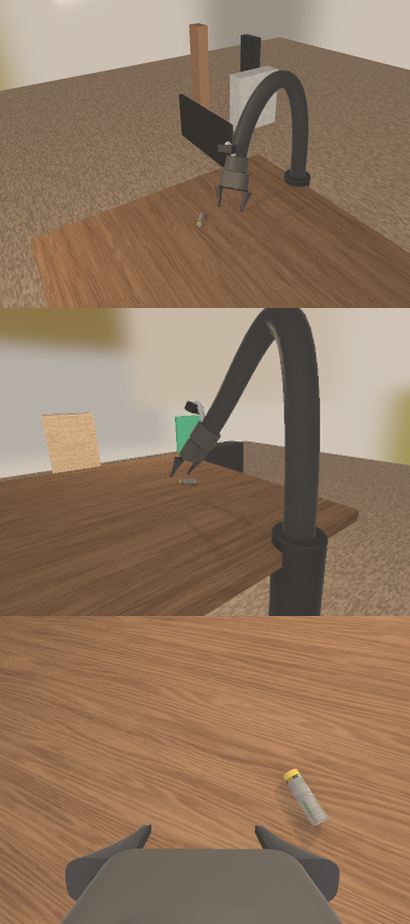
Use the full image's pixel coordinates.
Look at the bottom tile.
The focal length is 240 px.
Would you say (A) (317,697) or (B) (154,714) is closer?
(A) (317,697)

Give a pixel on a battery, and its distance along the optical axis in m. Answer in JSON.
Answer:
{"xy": [305, 797], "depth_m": 0.203}

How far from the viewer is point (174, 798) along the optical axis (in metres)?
0.238

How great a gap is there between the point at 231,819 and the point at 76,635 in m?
0.381

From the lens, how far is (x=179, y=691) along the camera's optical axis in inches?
11.58

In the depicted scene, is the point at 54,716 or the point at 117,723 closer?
the point at 117,723

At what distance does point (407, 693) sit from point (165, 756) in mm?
257

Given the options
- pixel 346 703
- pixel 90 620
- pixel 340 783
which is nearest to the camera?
pixel 340 783

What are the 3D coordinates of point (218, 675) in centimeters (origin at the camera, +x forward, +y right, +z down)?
(29.4, 1.7, -11.6)

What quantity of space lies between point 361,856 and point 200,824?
134 millimetres

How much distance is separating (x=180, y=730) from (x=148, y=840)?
0.402ft

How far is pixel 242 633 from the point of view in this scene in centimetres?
31.8

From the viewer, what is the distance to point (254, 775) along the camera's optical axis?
0.234m

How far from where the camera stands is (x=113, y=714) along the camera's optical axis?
0.297 meters

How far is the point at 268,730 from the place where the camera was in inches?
9.89

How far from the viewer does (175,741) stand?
265 millimetres

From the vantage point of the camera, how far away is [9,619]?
43.4 centimetres

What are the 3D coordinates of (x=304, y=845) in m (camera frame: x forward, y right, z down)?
(0.201, 0.084, 0.063)
